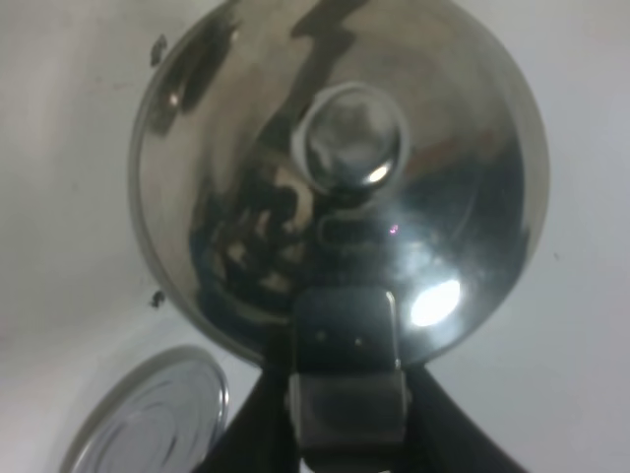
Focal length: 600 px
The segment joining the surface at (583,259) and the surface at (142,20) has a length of 30.5 centimeters.
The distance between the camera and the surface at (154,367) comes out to 23.8 centimeters.
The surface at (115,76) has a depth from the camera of 17.7 centimeters.
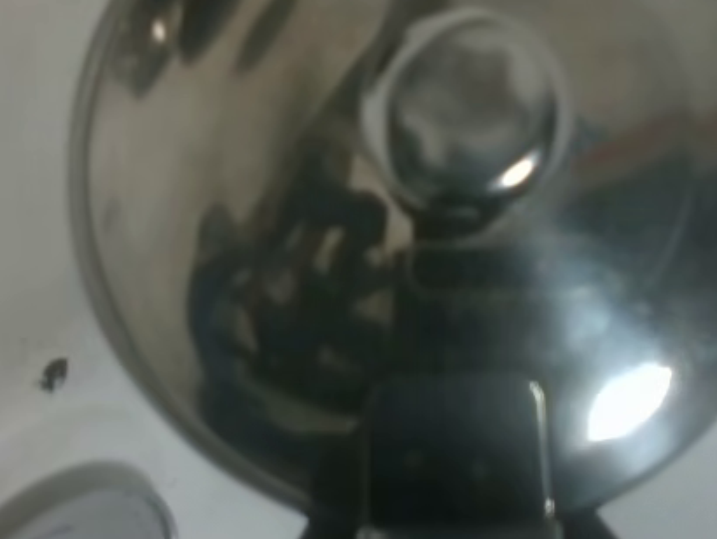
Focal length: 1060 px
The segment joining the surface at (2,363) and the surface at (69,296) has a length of 1.9 centimeters.
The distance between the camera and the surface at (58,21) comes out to 18.9 centimeters.
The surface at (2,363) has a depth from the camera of 20.7 centimeters.
